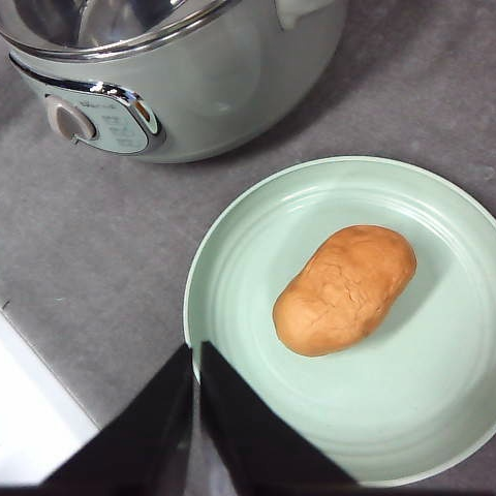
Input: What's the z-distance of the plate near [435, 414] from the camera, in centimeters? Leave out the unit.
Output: 26.4
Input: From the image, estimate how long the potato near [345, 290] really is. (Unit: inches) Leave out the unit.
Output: 3.5
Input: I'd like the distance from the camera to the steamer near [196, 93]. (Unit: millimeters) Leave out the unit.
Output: 287
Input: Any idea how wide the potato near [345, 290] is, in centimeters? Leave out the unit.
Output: 5.1
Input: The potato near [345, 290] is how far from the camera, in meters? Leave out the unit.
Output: 0.254
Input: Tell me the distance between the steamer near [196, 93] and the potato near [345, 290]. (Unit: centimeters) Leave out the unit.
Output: 14.7
